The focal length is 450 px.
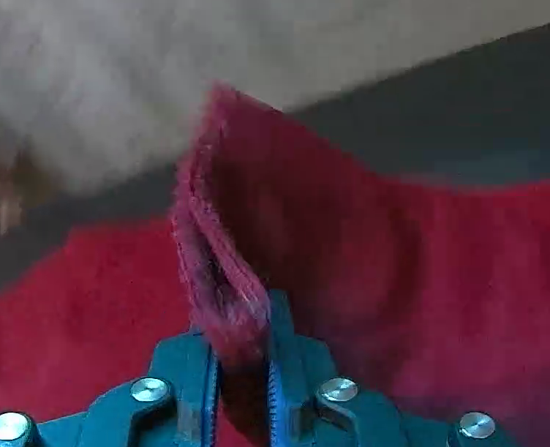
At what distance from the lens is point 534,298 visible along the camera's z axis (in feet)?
0.56

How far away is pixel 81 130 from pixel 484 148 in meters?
0.49

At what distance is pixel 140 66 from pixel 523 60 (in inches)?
15.00

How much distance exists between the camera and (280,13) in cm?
39.0

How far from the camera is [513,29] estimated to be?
0.36 metres

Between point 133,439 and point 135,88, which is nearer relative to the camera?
point 133,439

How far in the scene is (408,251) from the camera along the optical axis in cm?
20.5

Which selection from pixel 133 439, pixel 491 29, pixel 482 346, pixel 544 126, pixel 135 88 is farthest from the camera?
pixel 135 88

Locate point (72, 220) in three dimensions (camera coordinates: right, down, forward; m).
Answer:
(-0.213, 0.000, 0.445)

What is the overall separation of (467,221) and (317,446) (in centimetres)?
16.4

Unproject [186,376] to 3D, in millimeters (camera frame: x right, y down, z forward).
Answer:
(-17, 31, 86)

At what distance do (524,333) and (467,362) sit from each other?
2.7 cm

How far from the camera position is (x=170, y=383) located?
82 millimetres

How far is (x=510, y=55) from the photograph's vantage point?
0.26 m

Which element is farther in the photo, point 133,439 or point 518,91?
point 518,91

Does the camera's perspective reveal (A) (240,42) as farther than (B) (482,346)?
Yes

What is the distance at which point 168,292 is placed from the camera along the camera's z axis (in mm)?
296

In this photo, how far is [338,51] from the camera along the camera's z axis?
1.370ft

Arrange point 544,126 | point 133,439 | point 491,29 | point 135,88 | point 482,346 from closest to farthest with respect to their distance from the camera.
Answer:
point 133,439
point 482,346
point 544,126
point 491,29
point 135,88

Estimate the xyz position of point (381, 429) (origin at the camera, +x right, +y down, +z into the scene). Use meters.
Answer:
(0.018, 0.034, 0.068)

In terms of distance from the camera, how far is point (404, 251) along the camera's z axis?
0.672ft

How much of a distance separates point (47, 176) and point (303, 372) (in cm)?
65.6

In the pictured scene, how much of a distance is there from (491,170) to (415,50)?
0.22 meters
